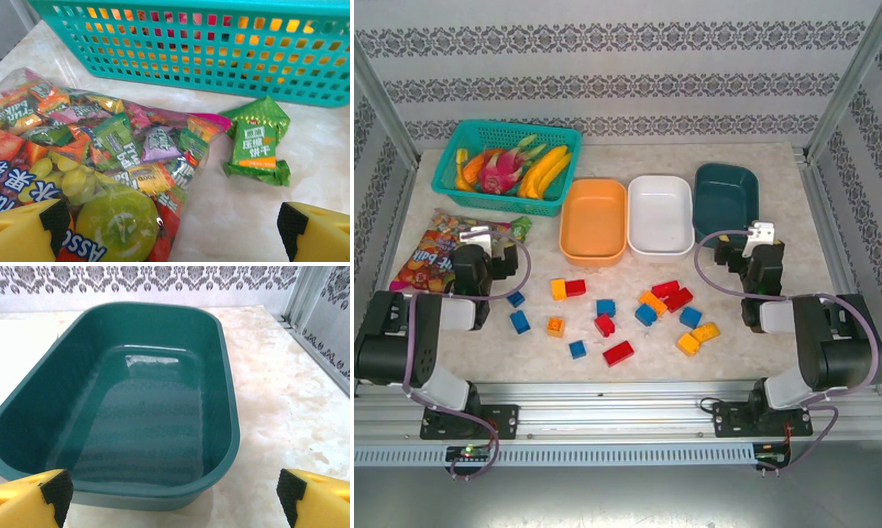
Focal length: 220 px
In this image, how far are the gripper's fingertips from the teal tray seen at (137, 408)?
15.2 cm
